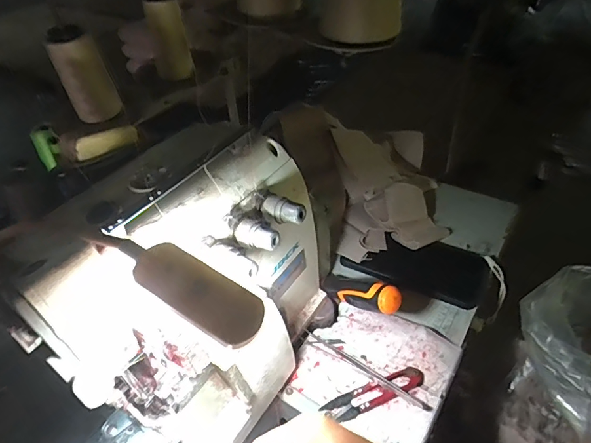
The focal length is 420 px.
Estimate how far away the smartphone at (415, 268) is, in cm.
52.8
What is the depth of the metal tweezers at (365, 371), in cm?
42.7
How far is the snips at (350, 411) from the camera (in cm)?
41.0
